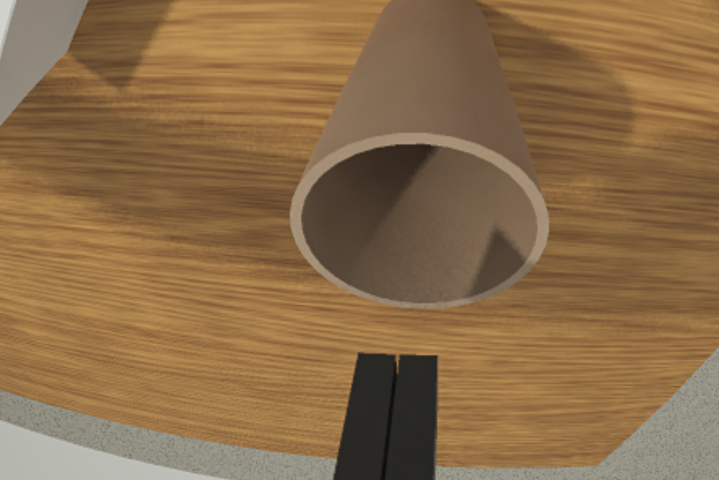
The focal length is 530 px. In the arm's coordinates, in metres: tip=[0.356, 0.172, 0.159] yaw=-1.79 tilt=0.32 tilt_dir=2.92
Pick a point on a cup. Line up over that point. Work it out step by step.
Cup: pixel (423, 195)
Where the gripper would land: (425, 45)
Gap right in the picture: about 0.001 m
Gap up in the picture: about -0.025 m
Picture right, in the arm's axes = (cos(yaw), sin(yaw)) = (cos(-1.79), sin(-1.79)) = (-0.217, -0.976)
Picture up, in the arm's axes = (-sin(yaw), cos(yaw)) = (0.976, -0.217)
Move = gap right * picture right + gap up * picture up = 0.001 * (-0.217, -0.976) + (-0.025) * (0.976, -0.217) = (-0.025, 0.004) m
Target = tip + move = (0.356, 0.172) + (-0.025, 0.004) = (0.331, 0.176) m
Length of the move = sqrt((-0.025)^2 + 0.004^2) = 0.025 m
Already lined up (within 0.02 m)? 0.025 >= 0.02, so no
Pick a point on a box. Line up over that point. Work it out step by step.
Box: pixel (0, 12)
Where the gripper would land: (425, 45)
Gap right in the picture: about -0.131 m
Gap up in the picture: about 0.063 m
Picture right, in the arm's axes = (cos(yaw), sin(yaw)) = (cos(-1.79), sin(-1.79)) = (-0.217, -0.976)
Picture up, in the arm's axes = (-sin(yaw), cos(yaw)) = (0.976, -0.217)
Move = gap right * picture right + gap up * picture up = -0.131 * (-0.217, -0.976) + 0.063 * (0.976, -0.217) = (0.090, 0.114) m
Target = tip + move = (0.356, 0.172) + (0.090, 0.114) = (0.446, 0.286) m
Length of the move = sqrt(0.090^2 + 0.114^2) = 0.145 m
Already lined up (within 0.02 m)? 0.145 >= 0.02, so no
